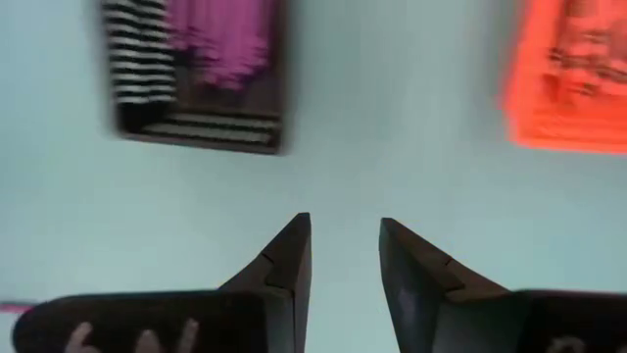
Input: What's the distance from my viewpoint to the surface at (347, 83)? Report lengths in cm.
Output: About 21.6 cm from the camera.
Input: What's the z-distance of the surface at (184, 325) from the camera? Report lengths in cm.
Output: It's 3.7 cm away.
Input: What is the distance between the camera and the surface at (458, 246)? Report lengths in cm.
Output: Roughly 23.9 cm.
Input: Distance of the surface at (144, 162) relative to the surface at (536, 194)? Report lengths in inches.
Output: Just about 11.7 in.
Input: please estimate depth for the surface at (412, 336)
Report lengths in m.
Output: Roughly 0.076 m from the viewpoint.
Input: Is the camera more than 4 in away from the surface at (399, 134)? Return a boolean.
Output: True
